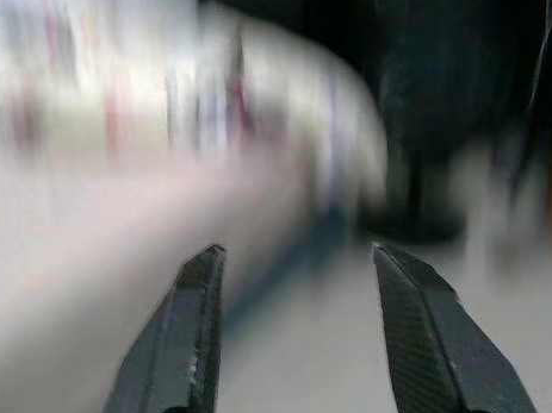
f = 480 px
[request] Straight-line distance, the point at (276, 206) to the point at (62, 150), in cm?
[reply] 43.0
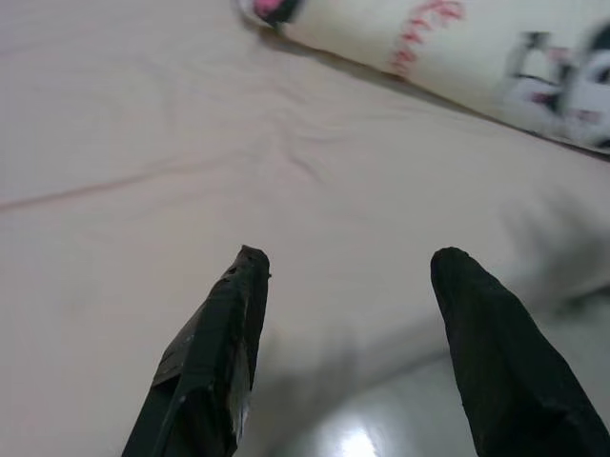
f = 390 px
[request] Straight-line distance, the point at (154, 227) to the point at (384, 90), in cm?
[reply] 29.6
